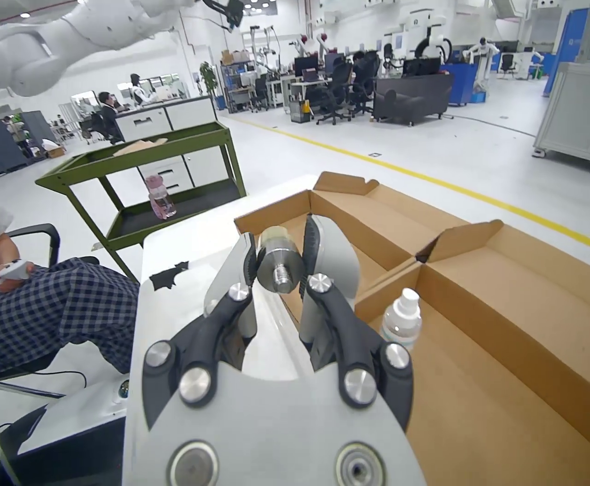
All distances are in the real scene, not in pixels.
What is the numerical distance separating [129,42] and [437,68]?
3.795 m

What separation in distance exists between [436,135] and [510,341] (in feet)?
9.945

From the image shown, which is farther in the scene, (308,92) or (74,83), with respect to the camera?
(74,83)

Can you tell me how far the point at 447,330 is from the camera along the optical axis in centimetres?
30.0

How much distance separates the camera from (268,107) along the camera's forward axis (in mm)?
5350

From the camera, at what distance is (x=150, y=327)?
1.151 feet

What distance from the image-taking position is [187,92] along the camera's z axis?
534.8cm

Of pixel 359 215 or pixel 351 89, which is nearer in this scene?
pixel 359 215

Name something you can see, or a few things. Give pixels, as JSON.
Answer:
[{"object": "short steel cylinder", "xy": [274, 268]}]

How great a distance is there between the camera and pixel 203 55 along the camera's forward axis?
5126 mm

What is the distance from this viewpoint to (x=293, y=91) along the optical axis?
3.902m

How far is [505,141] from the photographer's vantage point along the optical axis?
6.886 feet

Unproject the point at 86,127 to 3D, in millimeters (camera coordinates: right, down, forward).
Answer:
(-3974, -2102, 4208)

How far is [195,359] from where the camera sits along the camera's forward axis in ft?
0.207

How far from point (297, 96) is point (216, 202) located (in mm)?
3618

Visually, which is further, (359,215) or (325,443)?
(359,215)

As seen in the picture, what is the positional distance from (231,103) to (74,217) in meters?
4.472

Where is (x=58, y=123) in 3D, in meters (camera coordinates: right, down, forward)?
(-5.276, -2.559, 4.792)
